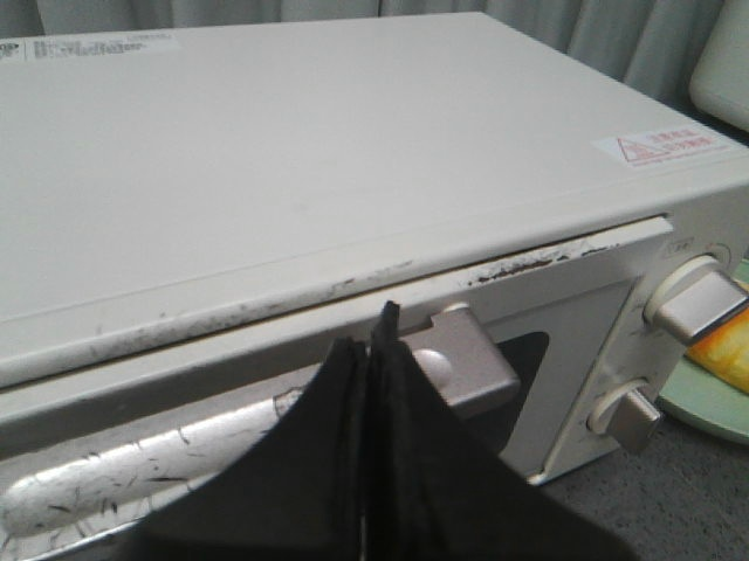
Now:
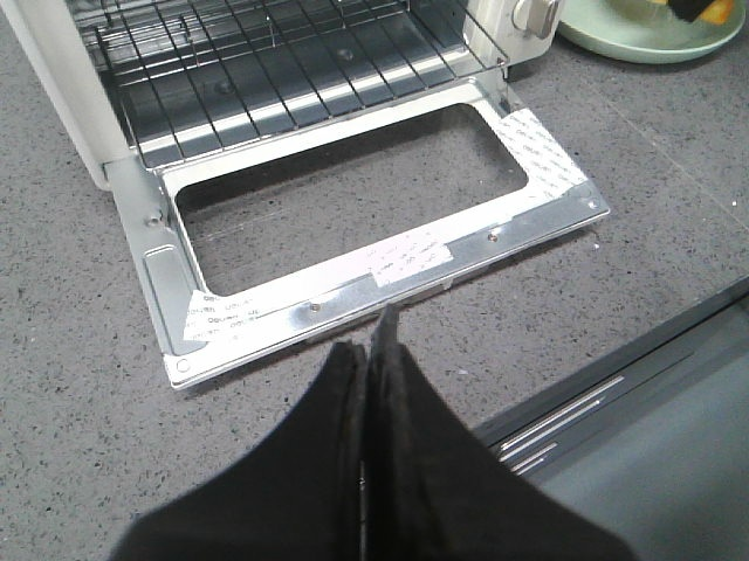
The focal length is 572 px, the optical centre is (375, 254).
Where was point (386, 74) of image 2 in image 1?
hidden
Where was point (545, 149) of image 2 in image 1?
out of view
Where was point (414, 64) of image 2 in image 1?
hidden
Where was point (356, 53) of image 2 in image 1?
hidden
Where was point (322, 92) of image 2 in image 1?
hidden
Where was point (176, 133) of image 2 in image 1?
out of view
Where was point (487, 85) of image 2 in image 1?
hidden
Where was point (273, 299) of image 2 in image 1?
out of view
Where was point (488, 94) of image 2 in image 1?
hidden
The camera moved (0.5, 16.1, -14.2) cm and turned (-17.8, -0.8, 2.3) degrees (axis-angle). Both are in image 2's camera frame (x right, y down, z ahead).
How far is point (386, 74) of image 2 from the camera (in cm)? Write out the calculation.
Same point in image 1: hidden, so can't triangulate
Estimated depth ≈ 42.9 cm
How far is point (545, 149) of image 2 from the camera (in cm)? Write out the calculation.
Same point in image 1: out of view, so can't triangulate
Estimated depth ≈ 39.4 cm
